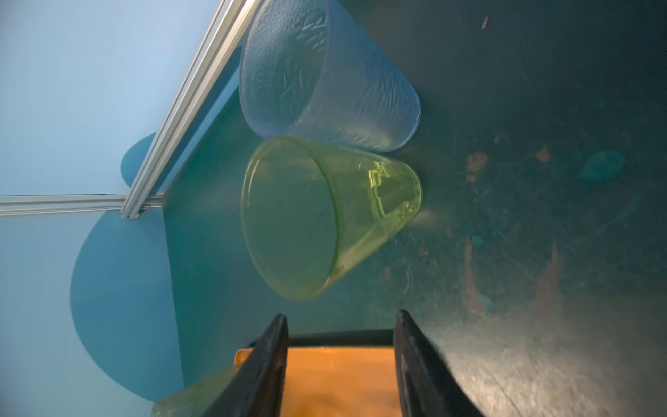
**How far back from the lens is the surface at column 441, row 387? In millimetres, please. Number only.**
60

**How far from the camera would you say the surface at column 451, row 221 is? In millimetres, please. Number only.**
204

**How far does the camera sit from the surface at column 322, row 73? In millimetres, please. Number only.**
110

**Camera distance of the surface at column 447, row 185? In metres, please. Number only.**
0.21

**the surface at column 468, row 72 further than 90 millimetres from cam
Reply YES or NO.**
YES.

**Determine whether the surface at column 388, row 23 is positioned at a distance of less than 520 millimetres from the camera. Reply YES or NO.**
YES.

